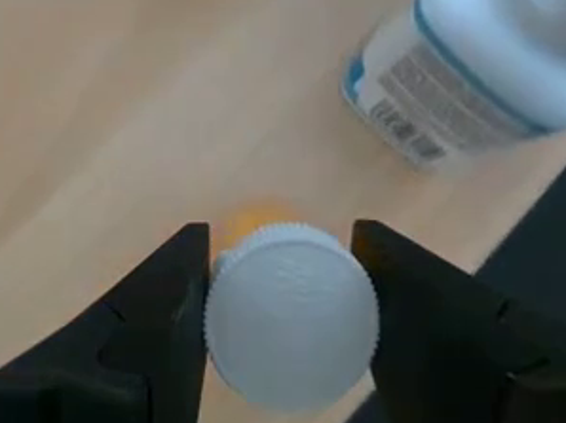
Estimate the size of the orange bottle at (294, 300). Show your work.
Real span ≈ 2.7 cm
Opposite edges: (260, 404), (319, 228)
Span in the image = √((319 - 260)² + (404 - 228)²) = 186 px
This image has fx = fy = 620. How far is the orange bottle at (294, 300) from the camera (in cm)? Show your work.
Depth = focal length × real span / span in the image = 620 × 2.7 / 186 = 9.0 cm
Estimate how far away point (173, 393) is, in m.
0.071
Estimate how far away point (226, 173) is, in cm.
15.4
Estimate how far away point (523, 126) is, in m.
0.108
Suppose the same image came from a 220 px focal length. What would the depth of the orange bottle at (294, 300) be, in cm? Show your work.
Depth = focal length × real span / span in the image = 220 × 2.7 / 186 = 3.2 cm
